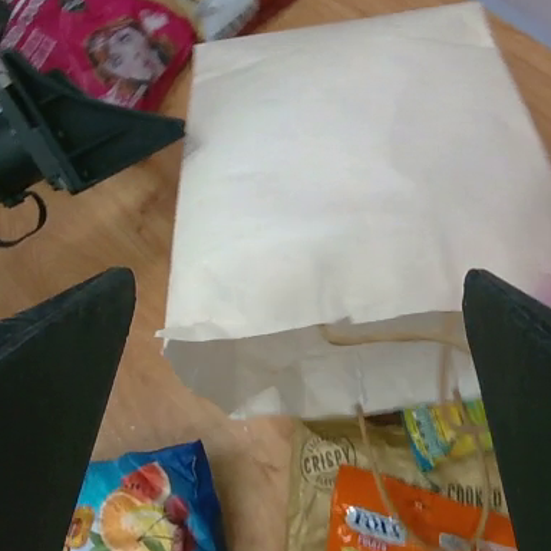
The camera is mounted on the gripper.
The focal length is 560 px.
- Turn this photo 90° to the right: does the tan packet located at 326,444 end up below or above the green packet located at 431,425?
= above
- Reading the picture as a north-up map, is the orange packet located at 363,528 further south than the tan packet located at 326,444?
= yes
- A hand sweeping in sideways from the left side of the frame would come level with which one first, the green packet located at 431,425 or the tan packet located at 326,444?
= the tan packet
